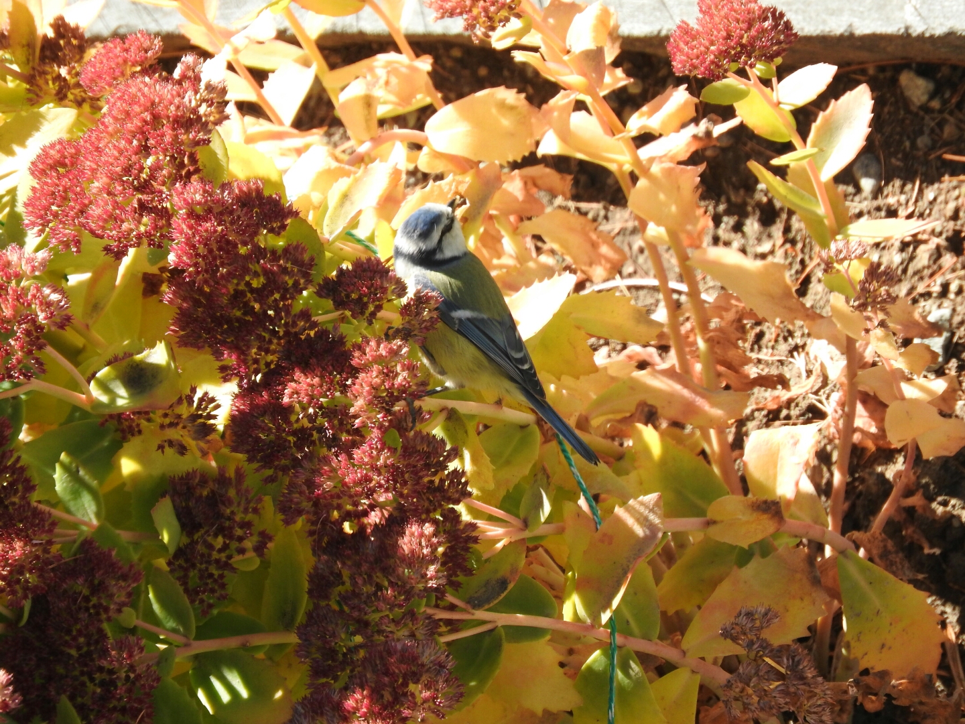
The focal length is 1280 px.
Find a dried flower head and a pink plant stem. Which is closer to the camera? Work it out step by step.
Dried flower head: pixel (212, 531), depth ≈ 42.8 cm
Pink plant stem: pixel (592, 632), depth ≈ 47.1 cm
Depths: 42.8 < 47.1
Closer to the camera: dried flower head
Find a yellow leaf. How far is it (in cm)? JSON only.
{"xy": [671, 399], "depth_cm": 53.4}
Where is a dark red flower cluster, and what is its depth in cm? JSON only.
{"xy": [126, 163], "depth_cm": 43.1}
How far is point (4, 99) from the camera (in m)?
0.524
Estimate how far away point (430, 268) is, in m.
0.588
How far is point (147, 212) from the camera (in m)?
0.433
